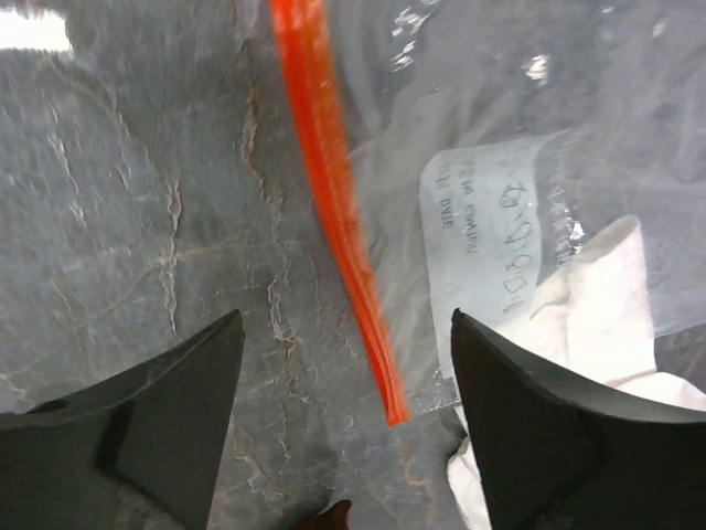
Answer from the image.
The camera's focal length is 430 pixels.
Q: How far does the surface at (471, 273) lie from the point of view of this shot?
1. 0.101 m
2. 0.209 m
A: 2
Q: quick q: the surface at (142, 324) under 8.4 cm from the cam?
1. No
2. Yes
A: 1
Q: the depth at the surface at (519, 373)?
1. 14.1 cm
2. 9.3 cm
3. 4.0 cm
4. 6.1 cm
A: 2
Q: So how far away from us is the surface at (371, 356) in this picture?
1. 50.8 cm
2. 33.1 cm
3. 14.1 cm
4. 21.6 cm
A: 4
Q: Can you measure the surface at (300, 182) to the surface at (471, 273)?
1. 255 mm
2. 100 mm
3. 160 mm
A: 2
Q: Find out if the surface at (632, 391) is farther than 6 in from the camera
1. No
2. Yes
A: 2
